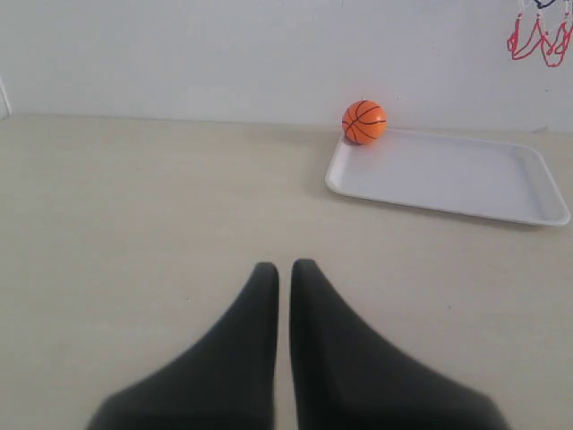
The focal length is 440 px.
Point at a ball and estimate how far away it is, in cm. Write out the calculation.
Position in the image: (364, 122)
Endpoints: (342, 122), (386, 122)
Apparent size = 386 − 342 = 44 px
Actual size ≈ 5.9 cm
Distance = focal length × actual size / apparent size = 440 × 5.9 / 44 = 59.0 cm
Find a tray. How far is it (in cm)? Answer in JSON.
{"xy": [448, 175], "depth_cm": 55.5}
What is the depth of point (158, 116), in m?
0.69
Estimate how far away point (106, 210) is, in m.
0.48
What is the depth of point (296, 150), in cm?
61.4
